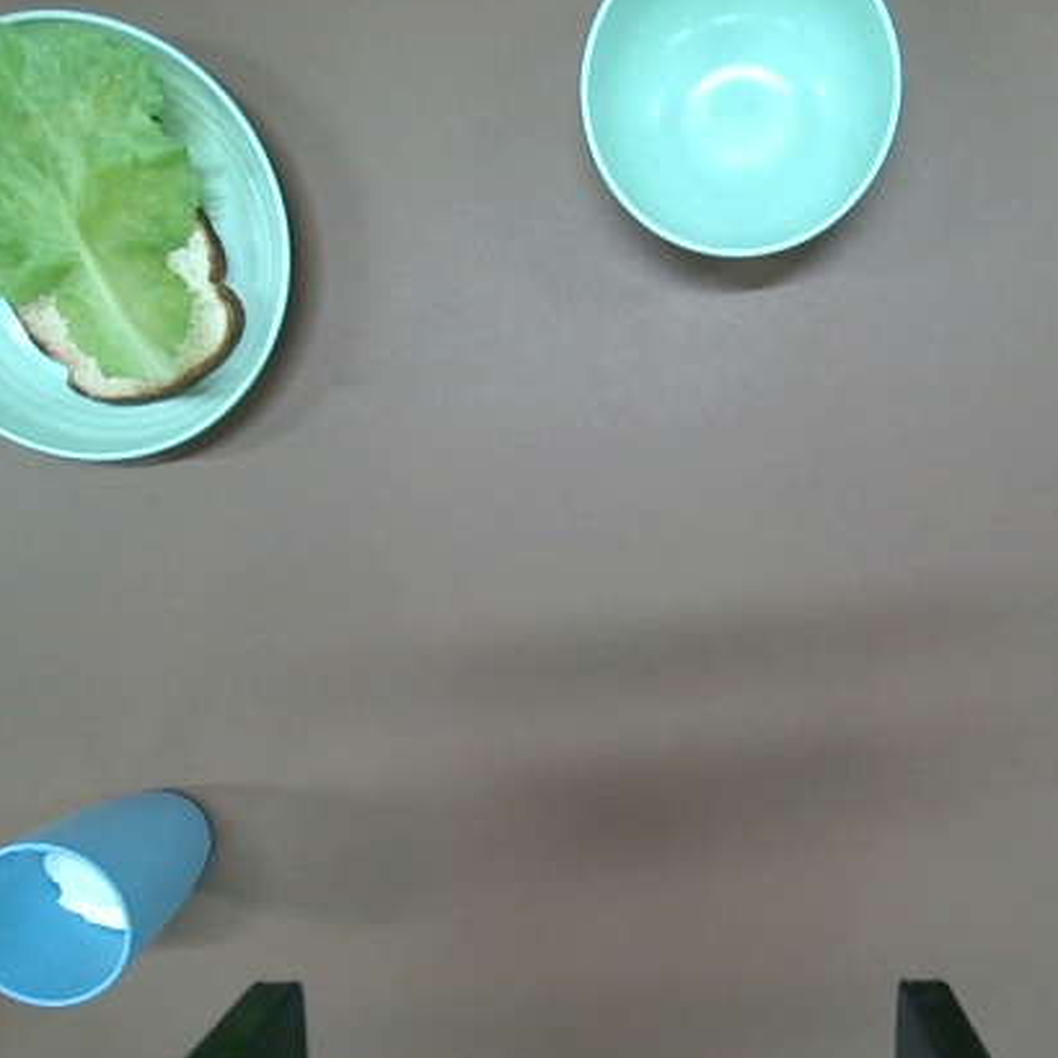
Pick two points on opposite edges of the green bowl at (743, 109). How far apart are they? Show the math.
Real span ≈ 13.4 cm
Edge pixels: (585, 124), (896, 124)
Span in pixels = 896 − 585 = 311 px
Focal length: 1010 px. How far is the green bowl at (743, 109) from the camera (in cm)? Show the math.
Depth = focal length × real span / span in pixels = 1010 × 13.4 / 311 = 43.5 cm
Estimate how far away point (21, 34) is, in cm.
44.7
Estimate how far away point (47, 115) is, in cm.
44.9
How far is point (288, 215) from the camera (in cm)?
48.8
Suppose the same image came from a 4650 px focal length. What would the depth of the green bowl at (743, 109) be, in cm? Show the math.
Depth = focal length × real span / span in pixels = 4650 × 13.4 / 311 = 200.4 cm
